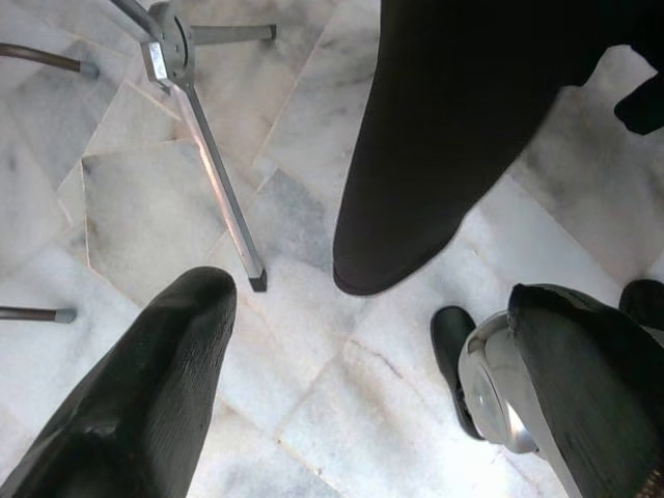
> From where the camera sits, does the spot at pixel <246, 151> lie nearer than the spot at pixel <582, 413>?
No
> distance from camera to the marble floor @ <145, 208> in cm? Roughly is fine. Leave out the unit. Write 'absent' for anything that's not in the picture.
71
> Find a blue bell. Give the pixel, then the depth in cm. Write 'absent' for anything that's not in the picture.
absent
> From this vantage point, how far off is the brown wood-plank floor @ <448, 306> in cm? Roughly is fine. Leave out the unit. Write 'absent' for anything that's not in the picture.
absent
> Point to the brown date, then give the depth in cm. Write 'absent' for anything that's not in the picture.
absent
